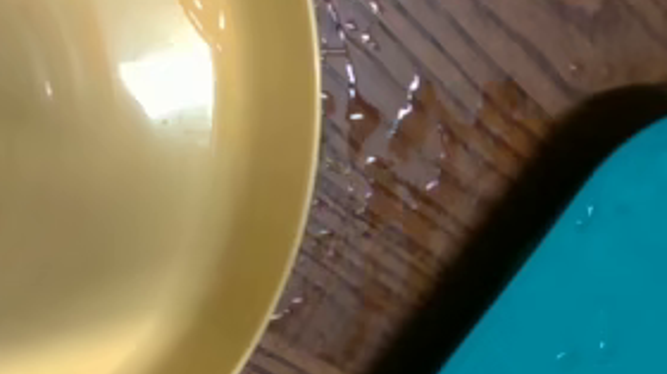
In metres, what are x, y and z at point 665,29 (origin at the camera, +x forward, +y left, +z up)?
(0.227, -0.092, 0.043)

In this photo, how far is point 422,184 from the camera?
20.7 cm

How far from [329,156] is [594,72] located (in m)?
0.08

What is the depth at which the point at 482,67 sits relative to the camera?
8.05 inches

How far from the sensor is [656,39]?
0.742 feet

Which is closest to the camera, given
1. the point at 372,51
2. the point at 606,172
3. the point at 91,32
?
the point at 91,32

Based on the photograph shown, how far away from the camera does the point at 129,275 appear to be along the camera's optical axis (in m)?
0.18

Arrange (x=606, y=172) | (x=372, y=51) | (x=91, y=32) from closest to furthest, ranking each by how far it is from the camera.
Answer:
(x=91, y=32), (x=372, y=51), (x=606, y=172)

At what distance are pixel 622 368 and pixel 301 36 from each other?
16.7 cm

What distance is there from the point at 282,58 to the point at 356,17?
0.03 metres

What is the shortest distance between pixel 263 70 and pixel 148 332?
6.5cm

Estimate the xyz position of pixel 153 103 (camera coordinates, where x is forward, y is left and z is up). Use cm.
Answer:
(16.8, 3.9, 1.8)

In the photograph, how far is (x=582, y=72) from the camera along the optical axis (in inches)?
8.59

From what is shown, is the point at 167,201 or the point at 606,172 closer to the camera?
the point at 167,201

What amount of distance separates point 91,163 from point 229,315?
0.148 feet

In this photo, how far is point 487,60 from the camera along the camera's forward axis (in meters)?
0.20

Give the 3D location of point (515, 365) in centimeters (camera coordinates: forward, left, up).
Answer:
(23.6, -5.6, -5.5)

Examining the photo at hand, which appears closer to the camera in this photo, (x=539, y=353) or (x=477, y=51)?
(x=477, y=51)

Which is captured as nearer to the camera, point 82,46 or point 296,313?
point 82,46

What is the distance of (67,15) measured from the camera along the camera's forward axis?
0.515 ft

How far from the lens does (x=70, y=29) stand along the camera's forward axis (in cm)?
15.8

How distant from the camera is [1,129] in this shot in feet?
0.53

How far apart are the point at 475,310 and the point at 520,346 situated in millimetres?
23
